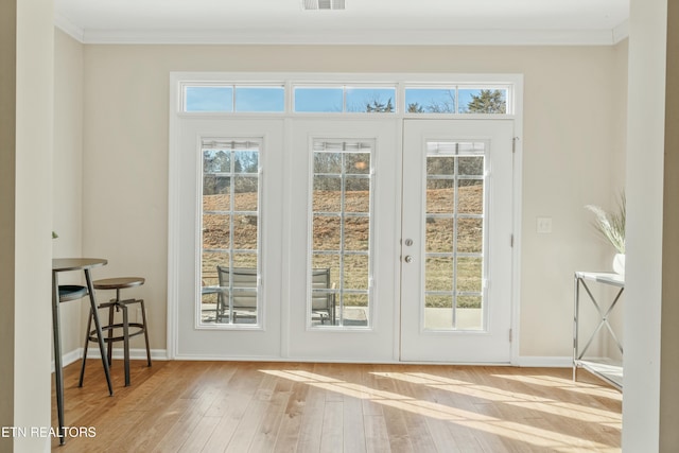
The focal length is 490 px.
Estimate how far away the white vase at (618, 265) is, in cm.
349.6
